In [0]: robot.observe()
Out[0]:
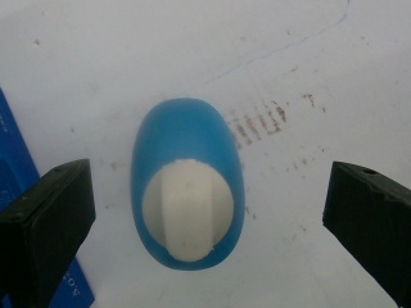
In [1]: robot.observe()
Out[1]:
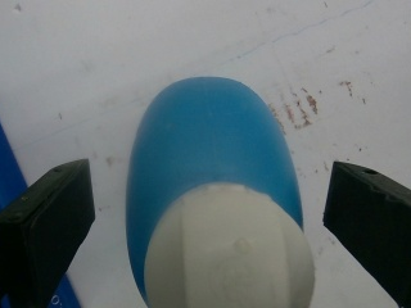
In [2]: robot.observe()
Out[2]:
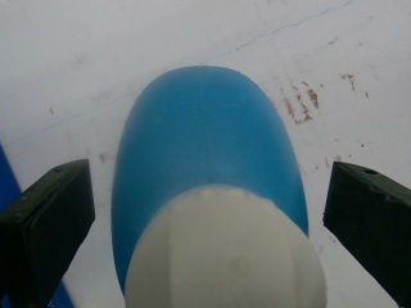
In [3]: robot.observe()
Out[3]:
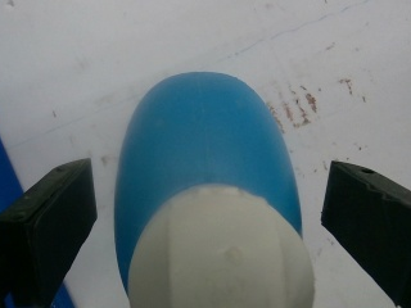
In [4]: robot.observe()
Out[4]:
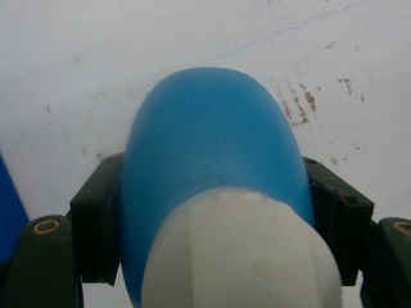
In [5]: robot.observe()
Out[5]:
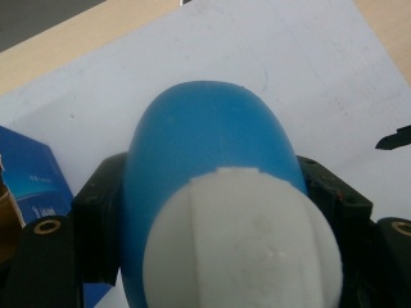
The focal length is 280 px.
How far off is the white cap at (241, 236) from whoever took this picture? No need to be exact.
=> 5 cm
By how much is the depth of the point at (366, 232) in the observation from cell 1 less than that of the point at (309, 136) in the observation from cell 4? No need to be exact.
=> 16 cm
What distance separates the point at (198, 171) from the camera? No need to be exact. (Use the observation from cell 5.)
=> 7 cm
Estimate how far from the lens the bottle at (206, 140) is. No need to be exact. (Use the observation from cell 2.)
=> 6 cm
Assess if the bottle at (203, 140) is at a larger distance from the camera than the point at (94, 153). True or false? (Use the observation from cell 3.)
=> false
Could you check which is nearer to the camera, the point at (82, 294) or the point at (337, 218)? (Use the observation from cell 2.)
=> the point at (337, 218)
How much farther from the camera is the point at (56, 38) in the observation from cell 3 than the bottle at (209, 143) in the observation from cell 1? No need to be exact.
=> 15 cm
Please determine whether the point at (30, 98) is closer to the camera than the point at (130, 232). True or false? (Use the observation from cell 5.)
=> false
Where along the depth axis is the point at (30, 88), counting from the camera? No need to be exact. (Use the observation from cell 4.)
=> 22 cm
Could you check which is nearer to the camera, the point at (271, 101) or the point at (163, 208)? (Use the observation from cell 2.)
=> the point at (163, 208)
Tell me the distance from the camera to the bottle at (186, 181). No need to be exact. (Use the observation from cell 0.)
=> 10 cm
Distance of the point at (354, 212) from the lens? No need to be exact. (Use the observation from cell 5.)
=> 8 cm
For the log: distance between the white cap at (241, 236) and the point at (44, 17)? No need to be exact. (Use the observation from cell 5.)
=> 147 cm
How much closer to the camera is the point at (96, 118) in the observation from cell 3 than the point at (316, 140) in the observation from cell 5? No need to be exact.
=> 24 cm
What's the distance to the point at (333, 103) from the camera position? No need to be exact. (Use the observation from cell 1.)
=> 25 cm
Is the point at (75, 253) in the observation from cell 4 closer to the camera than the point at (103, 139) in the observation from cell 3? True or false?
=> true
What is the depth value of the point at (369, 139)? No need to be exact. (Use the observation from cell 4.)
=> 25 cm
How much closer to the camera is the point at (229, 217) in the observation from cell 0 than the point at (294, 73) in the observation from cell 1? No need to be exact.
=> 15 cm
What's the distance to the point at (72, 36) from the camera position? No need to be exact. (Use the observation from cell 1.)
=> 23 cm
